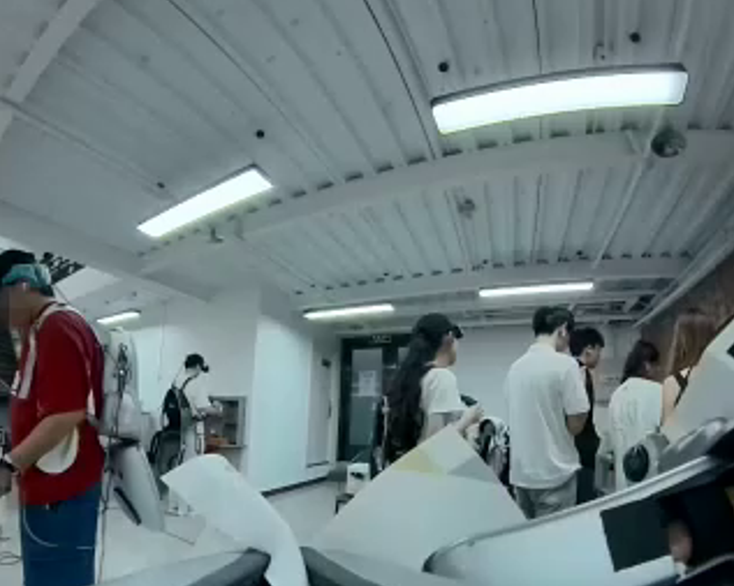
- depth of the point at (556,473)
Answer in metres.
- 1.38 metres
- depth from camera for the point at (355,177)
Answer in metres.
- 2.79 metres
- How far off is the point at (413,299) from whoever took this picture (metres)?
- 4.92 metres
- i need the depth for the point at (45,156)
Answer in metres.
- 1.99 metres
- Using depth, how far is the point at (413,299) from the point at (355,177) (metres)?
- 2.46 metres
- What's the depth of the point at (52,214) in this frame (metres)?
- 2.64 metres
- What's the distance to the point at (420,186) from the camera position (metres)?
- 2.60 metres
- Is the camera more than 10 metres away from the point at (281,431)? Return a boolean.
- false
